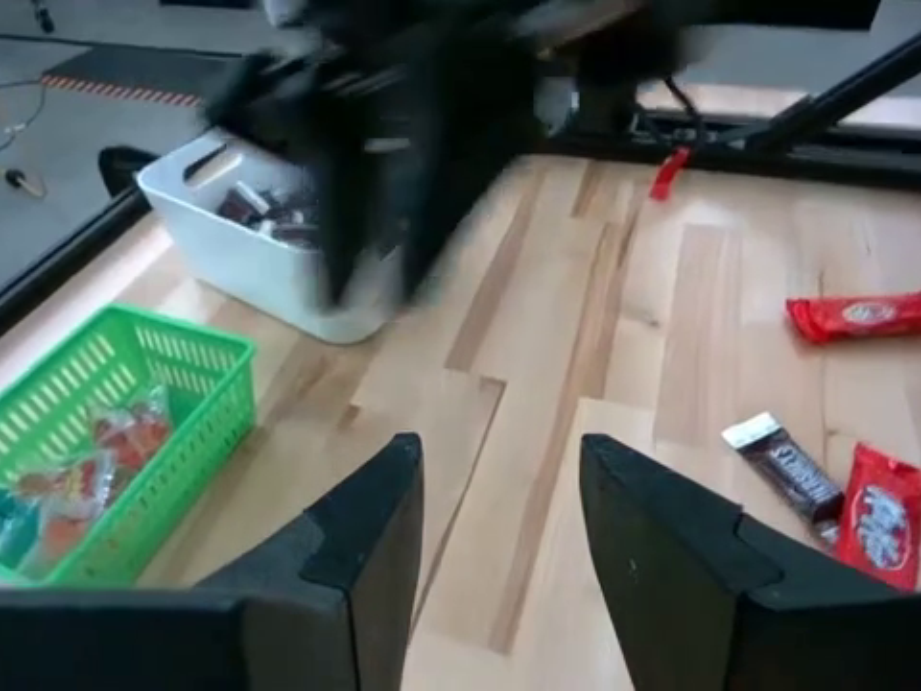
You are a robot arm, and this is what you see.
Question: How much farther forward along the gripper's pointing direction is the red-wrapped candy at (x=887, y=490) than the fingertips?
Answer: 155 millimetres

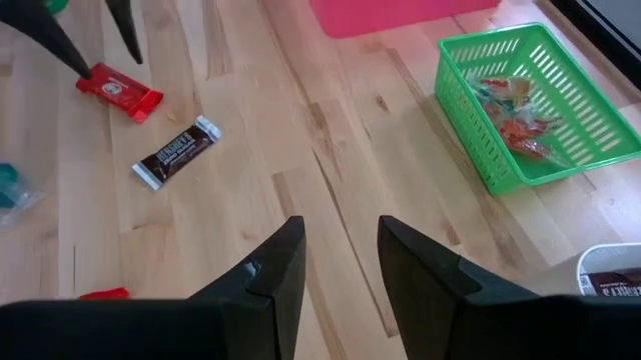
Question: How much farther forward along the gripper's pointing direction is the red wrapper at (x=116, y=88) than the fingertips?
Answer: 231 millimetres

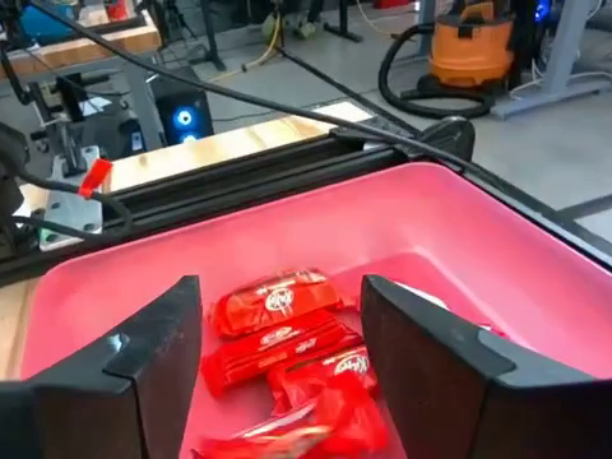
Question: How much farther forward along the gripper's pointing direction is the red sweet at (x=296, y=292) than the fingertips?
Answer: 130 millimetres

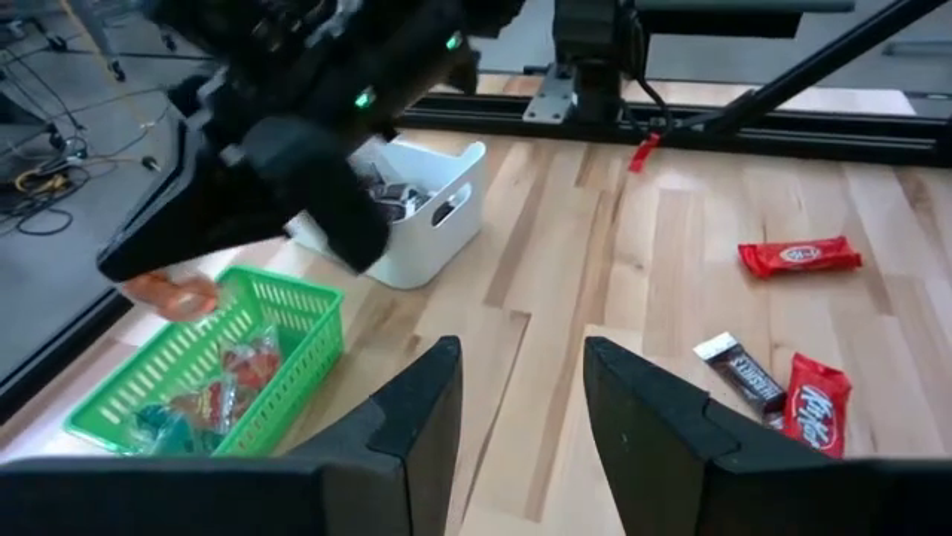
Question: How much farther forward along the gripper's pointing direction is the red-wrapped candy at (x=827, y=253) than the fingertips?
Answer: 275 millimetres

